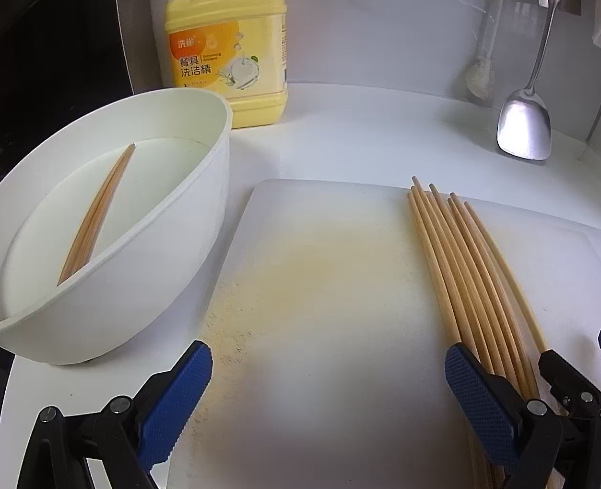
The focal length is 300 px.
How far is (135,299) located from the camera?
0.134 metres

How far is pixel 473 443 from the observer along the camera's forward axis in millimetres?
100

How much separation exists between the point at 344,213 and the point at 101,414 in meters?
0.194

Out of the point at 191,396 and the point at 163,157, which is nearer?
the point at 191,396

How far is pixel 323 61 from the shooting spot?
0.344m

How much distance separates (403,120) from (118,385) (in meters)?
0.425

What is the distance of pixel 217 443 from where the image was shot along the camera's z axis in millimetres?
113

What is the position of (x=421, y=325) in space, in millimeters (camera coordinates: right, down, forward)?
(67, 45, 151)

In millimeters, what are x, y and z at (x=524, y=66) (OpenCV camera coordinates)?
(317, -272, 278)

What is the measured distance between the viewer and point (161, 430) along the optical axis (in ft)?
0.214

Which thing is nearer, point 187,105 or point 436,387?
point 436,387

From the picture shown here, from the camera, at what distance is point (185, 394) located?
84mm

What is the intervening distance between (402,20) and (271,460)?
17.86 inches

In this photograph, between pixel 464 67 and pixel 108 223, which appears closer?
pixel 108 223

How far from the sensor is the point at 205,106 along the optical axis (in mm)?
242

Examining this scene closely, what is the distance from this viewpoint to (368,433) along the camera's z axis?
114 millimetres

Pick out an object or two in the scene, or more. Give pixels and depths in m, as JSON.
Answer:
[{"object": "white brush", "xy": [483, 75], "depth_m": 0.301}, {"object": "yellow detergent bottle", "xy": [229, 37], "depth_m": 0.255}, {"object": "white cutting board", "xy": [329, 277], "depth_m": 0.177}, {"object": "metal spatula", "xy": [524, 123], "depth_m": 0.276}, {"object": "white bowl", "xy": [89, 306], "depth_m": 0.110}]

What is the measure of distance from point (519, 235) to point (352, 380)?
0.185 meters
